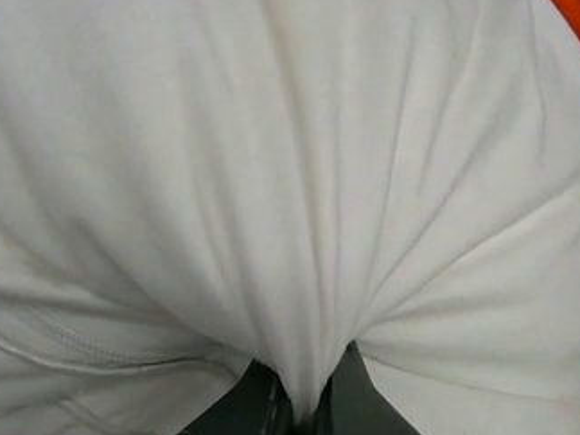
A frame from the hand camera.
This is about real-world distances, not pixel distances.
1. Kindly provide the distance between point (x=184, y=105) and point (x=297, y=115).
Best guess: 2.1 centimetres.
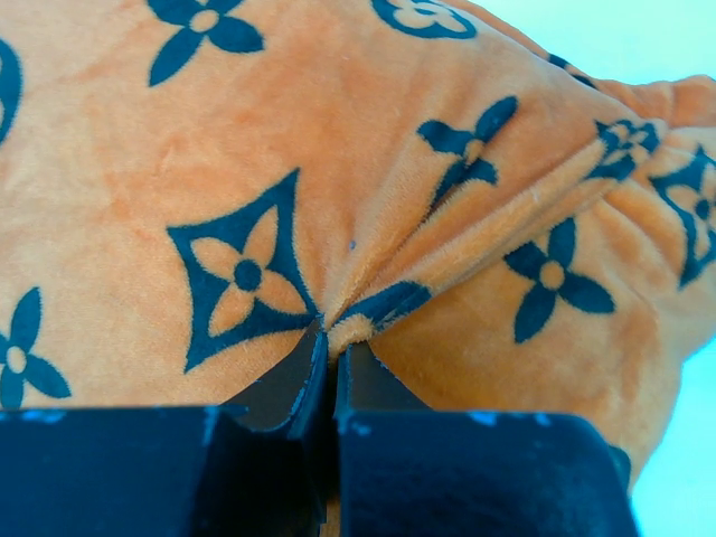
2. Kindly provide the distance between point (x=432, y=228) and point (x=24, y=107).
Best guess: 14.4 centimetres.
